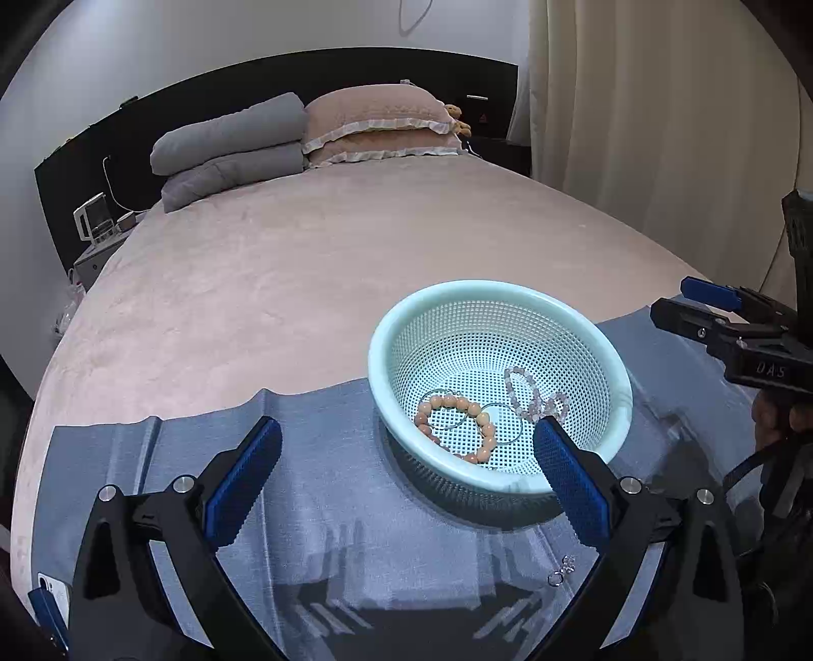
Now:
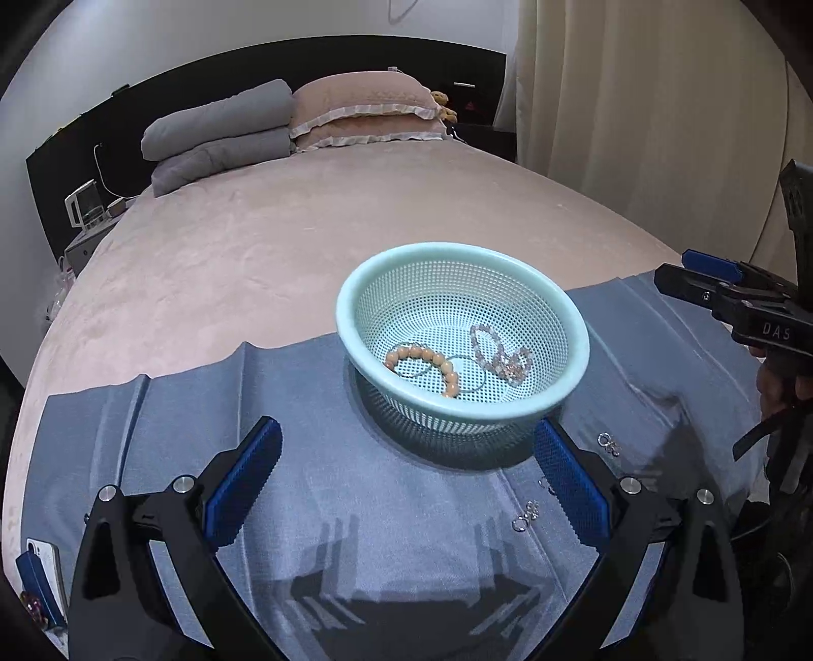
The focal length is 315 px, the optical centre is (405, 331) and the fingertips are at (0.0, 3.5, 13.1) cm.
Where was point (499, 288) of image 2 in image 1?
[532, 327]
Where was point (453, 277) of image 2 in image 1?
[487, 317]
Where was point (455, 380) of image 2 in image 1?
[491, 432]
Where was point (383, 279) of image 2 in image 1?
[415, 324]
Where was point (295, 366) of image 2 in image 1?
[318, 416]
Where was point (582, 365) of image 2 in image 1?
[626, 418]
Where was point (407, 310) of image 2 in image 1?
[438, 353]
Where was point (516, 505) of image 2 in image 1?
[552, 560]
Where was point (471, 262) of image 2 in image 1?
[505, 301]
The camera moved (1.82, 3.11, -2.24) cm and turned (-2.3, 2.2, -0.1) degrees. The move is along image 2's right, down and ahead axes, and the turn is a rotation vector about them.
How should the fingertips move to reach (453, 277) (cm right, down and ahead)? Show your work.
Match in image 1: (487, 317)
Lens distortion: small
Without the rotation = (487, 317) rotated by (2.3, -2.2, 0.1) degrees = (474, 305)
Parallax in y = 305 - 277 = 28 px
Pixels from centre = 305 - 331 = -26 px
Depth = (focal length · move down - pixels from centre · move ahead) / parallax = (315 · 3.11 - (-26) · (-2.24)) / 28 = (979.65 - 58.24) / 28 = 921.41 / 28 = 32.9 cm
Right of the camera = (x - centre x) · depth / focal length = (453 - 405) · 32.9 / 315 = 5.0 cm
Down from the camera = (y - centre y) · depth / focal length = (277 - 331) · 32.9 / 315 = -5.6 cm
Offset = (right, down, depth) - fingertips = (5.0, -5.6, 32.9) - (0.0, 3.5, 13.1) = (5.0, -9.1, 19.8) cm
Between the fingers? no
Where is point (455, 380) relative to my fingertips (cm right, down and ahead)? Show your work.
Match in image 1: (491, 432)
Lens distortion: too large to triangulate
Depth by eye ≈ 27.4 cm
Right of the camera = (x - centre x) · depth / focal length = (455 - 405) · 27.4 / 315 = 4.3 cm
Down from the camera = (y - centre y) · depth / focal length = (380 - 331) · 27.4 / 315 = 4.3 cm
Offset = (right, down, depth) - fingertips = (4.3, 4.3, 27.4) - (0.0, 3.5, 13.1) = (4.3, 0.8, 14.3) cm
Between the fingers? no
